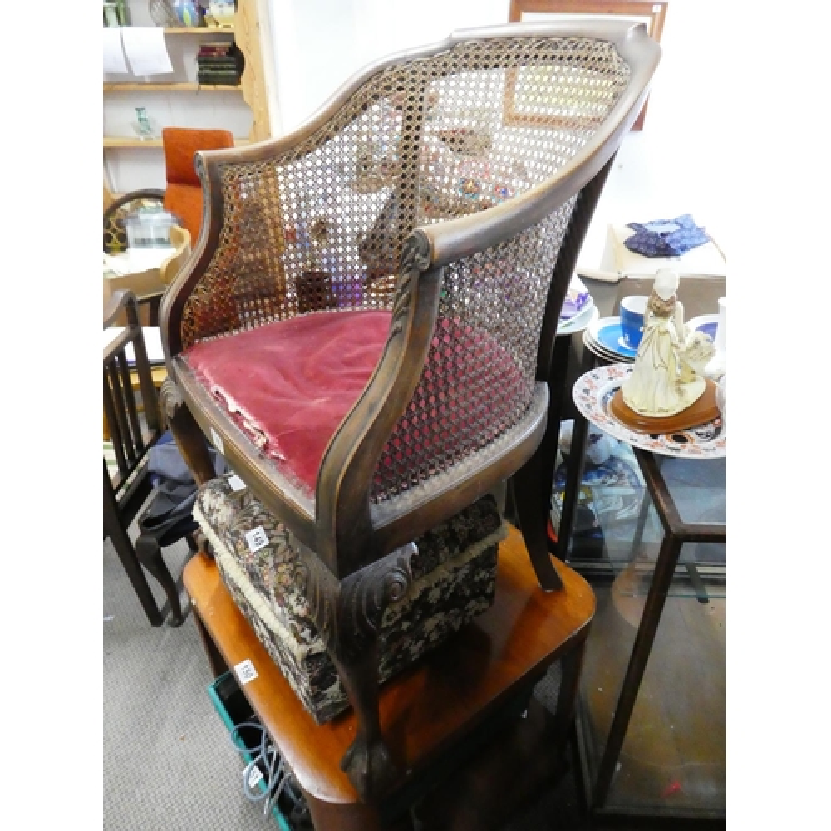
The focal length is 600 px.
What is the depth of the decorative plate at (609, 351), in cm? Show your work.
Opposite edges: (583, 336), (634, 357)
True span ≈ 9.5 cm
Span in the image = √((634 − 583)² + (357 − 336)²) = 55 px
Depth = focal length × true span ÷ span in the image = 600 × 9.5 ÷ 55 = 103.6 cm
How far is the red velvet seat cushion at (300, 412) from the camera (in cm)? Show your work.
Opposite edges: (183, 357), (381, 357)
True span ≈ 26.1 cm
Span in the image = 381 − 183 = 198 px
Depth = focal length × true span ÷ span in the image = 600 × 26.1 ÷ 198 = 79.1 cm
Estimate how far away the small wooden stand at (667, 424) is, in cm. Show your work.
Opposite edges: (610, 414), (717, 404)
True span ≈ 13.5 cm
Span in the image = √((717 − 610)² + (414 − 404)²) = 107 px
Depth = focal length × true span ÷ span in the image = 600 × 13.5 ÷ 107 = 75.7 cm
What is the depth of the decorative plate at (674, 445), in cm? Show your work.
Opposite edges: (579, 377), (725, 457)
True span ≈ 20.7 cm
Span in the image = √((725 − 579)² + (457 − 377)²) = 166 px
Depth = focal length × true span ÷ span in the image = 600 × 20.7 ÷ 166 = 74.8 cm
